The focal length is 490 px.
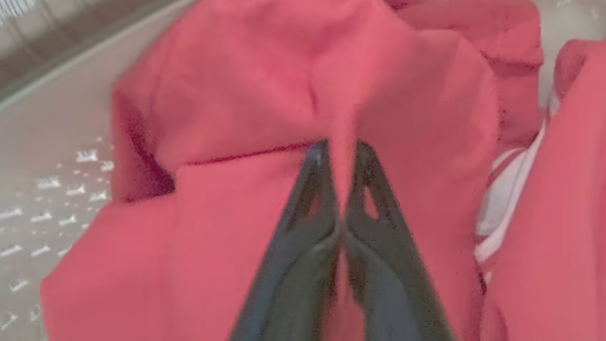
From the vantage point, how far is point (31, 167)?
5.12 inches

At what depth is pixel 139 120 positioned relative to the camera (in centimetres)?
12.5

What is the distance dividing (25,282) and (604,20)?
0.218 m

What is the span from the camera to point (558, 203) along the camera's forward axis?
0.136 meters

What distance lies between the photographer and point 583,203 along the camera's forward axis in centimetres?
13.7

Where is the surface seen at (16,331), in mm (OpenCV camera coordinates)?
(-86, 48, 164)

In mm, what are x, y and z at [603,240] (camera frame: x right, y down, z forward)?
(87, 21, 137)

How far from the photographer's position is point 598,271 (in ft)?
0.449

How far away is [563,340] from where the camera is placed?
0.135 metres

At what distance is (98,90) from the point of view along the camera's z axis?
4.64 inches

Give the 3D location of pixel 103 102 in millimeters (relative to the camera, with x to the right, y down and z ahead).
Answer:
(-48, -17, 123)

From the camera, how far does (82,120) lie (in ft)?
0.411

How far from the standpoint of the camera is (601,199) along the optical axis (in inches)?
5.40

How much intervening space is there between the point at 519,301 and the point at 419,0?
95 mm
